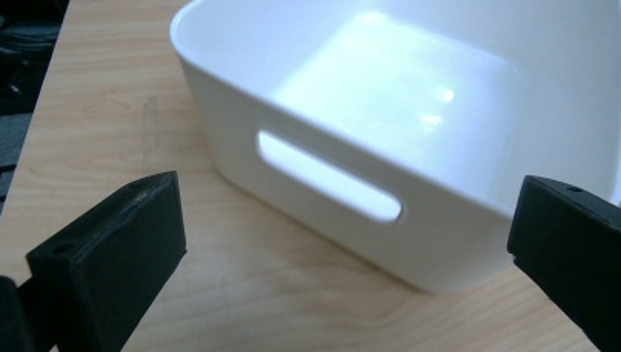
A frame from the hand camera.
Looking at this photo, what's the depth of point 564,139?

Its depth is about 7.5 in.

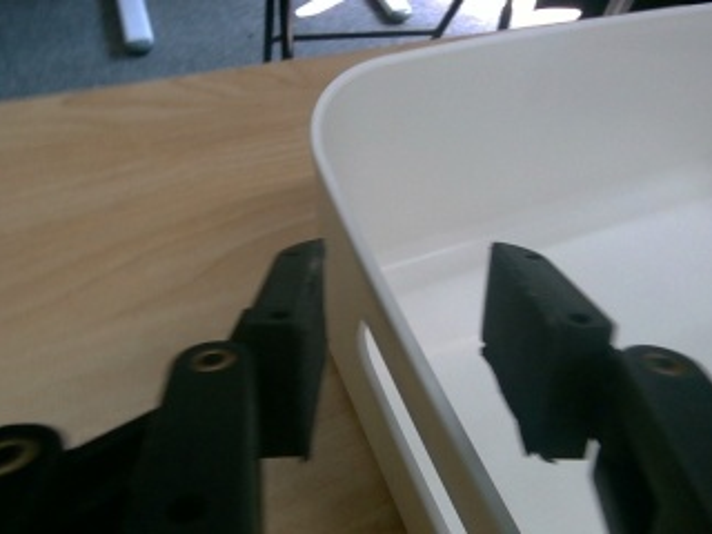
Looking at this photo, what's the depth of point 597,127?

Its depth is about 7.9 in.

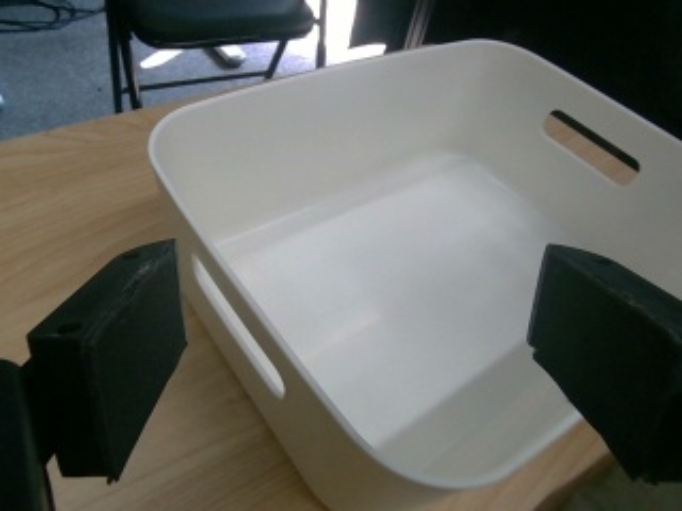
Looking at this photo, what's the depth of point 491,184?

Its depth is about 14.8 in.

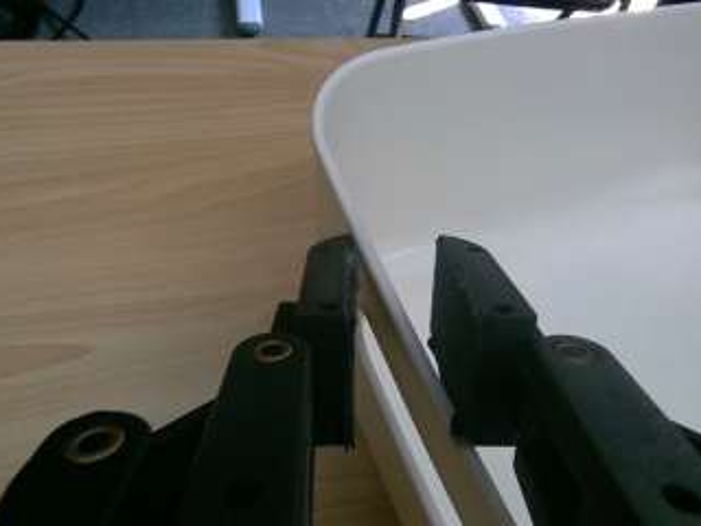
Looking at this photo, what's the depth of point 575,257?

Its depth is about 8.6 in.

